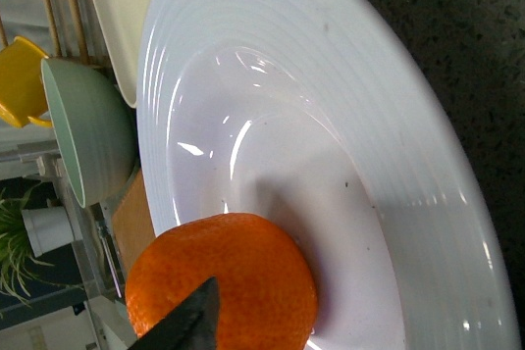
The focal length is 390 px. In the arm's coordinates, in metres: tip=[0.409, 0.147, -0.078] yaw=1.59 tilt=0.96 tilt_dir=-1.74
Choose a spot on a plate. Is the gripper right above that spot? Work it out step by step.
Plate: at (286, 110)
Spot straight below the gripper: (408, 257)
Error right in the picture ≈ -0.055 m
Error up in the picture ≈ 0.036 m
Picture right, in the arm's axes = (cos(yaw), sin(yaw)) = (cos(1.59), sin(1.59)) = (-0.019, 1.000)
Picture up, in the arm's axes = (-sin(yaw), cos(yaw)) = (-1.000, -0.019)
Move = error right × picture right + error up × picture up = -0.055 × (-0.019, 1.000) + 0.036 × (-1.000, -0.019) = (-0.035, -0.056) m
Target = tip + move = (0.409, 0.147) + (-0.035, -0.056) = (0.374, 0.091) m
Length of the move = √((-0.035)² + (-0.056)²) = 0.066 m
Lined up (within 0.02 m)? 0.066 ≥ 0.02, so no
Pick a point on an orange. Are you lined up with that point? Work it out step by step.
Orange: at (269, 304)
Spot straight below the gripper: (408, 257)
Error right in the picture ≈ -0.033 m
Error up in the picture ≈ -0.025 m
Picture right, in the arm's axes = (cos(yaw), sin(yaw)) = (cos(1.59), sin(1.59)) = (-0.019, 1.000)
Picture up, in the arm's axes = (-sin(yaw), cos(yaw)) = (-1.000, -0.019)
Move = error right × picture right + error up × picture up = -0.033 × (-0.019, 1.000) + (-0.025) × (-1.000, -0.019) = (0.026, -0.033) m
Target = tip + move = (0.409, 0.147) + (0.026, -0.033) = (0.435, 0.114) m
Length of the move = √(0.026² + (-0.033)²) = 0.042 m
Lined up (within 0.02 m)? 0.042 ≥ 0.02, so no
